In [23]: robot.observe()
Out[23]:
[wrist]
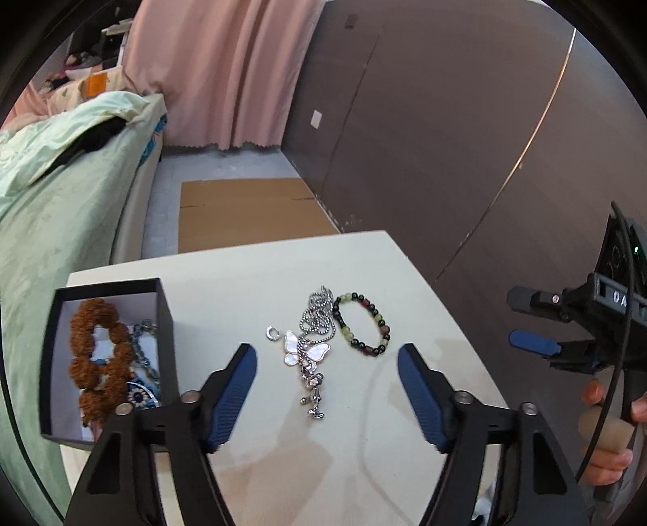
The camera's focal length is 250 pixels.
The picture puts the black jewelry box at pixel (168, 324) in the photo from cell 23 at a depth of 15.9 centimetres.
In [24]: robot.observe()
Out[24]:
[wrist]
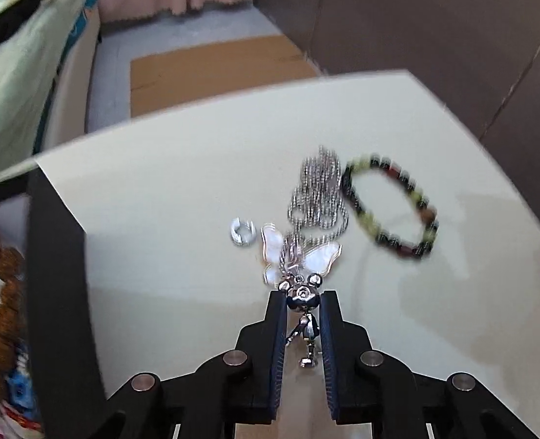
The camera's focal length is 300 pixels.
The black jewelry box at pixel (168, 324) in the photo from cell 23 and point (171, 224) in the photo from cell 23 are 87.8 centimetres apart.
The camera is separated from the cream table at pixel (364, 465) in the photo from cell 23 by 15.3 centimetres.
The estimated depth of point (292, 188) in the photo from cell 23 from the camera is 123.0 centimetres.
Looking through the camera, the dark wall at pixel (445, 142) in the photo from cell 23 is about 55.6 centimetres away.
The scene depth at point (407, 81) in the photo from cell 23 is 59.1 centimetres.
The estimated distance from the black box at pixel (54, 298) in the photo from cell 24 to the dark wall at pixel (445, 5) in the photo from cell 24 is 75.0 centimetres.
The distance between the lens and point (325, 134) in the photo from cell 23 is 104.5 centimetres.
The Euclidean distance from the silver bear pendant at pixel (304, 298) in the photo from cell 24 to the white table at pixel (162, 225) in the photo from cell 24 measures 8.4 centimetres.
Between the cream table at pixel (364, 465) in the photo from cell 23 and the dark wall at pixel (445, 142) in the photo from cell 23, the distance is 73.1 centimetres.
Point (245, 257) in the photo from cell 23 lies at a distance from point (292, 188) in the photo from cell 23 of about 107.7 centimetres.
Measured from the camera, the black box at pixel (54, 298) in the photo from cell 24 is 9.2 centimetres away.
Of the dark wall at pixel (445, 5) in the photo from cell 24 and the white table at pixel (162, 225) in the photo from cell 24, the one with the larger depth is the dark wall.
